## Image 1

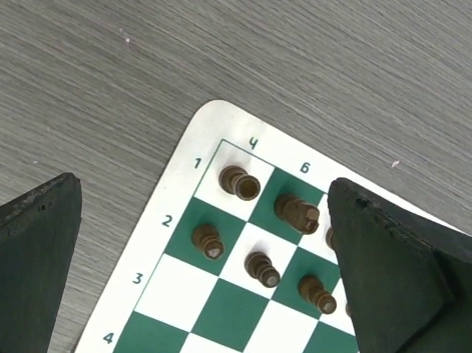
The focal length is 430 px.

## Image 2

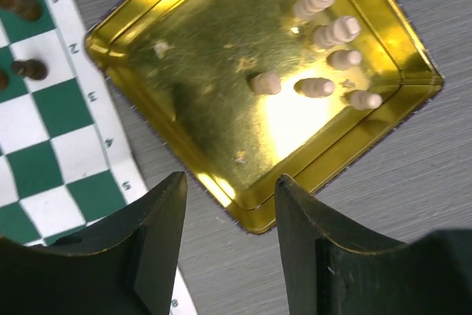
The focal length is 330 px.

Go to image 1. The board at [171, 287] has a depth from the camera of 10 inches.
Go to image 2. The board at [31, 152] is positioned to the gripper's left.
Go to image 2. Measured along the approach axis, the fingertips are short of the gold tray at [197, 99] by 4 inches.
